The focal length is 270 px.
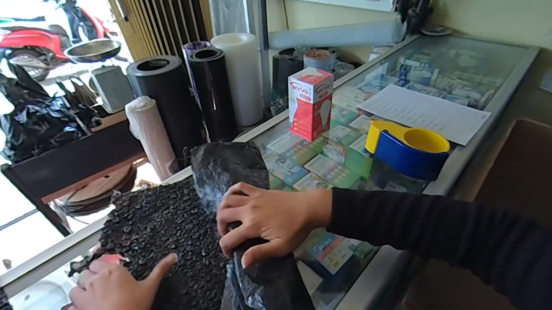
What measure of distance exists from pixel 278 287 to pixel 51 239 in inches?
88.40

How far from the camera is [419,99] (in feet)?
2.251

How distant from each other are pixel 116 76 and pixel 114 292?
1.442 m

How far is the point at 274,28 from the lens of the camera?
5.879 feet

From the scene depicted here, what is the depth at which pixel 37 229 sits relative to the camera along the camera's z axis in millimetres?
1838

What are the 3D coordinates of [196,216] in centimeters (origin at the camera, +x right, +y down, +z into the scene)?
(-13.0, 10.0, 43.9)

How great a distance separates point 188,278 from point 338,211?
0.717ft

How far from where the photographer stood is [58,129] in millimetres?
1246

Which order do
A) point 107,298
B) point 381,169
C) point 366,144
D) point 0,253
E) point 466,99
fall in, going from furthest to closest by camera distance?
point 0,253
point 466,99
point 381,169
point 366,144
point 107,298

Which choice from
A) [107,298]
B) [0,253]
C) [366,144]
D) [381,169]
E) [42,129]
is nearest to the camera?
[107,298]

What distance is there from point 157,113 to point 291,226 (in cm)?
102.7

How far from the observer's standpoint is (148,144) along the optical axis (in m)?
1.188

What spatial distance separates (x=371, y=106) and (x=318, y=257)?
0.409 metres

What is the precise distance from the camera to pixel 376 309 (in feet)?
2.180

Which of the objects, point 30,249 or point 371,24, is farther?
point 30,249

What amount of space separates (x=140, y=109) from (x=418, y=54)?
1203mm

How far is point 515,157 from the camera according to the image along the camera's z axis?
70.2 cm

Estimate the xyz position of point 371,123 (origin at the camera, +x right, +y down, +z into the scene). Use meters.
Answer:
(0.185, -0.060, 0.516)

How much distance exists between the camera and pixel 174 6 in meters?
2.182

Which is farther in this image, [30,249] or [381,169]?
[30,249]

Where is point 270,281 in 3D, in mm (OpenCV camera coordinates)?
(-6, 131, 278)

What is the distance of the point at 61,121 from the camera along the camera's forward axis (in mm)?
1278

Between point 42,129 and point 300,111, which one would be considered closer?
point 300,111
